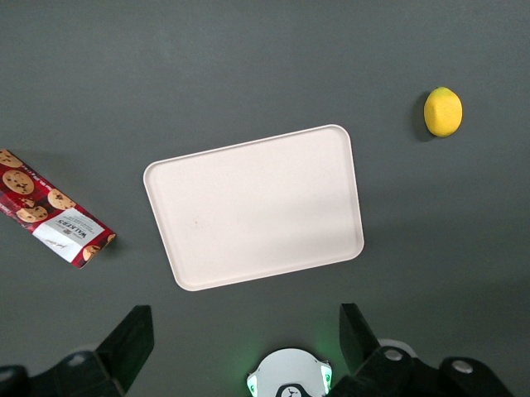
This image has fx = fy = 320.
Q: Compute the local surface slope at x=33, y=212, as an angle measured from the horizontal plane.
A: around 76 deg
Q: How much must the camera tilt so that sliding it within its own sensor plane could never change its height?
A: around 13 deg
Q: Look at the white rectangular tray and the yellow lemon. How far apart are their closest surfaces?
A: around 127 millimetres
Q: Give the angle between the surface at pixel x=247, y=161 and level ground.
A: around 0 deg
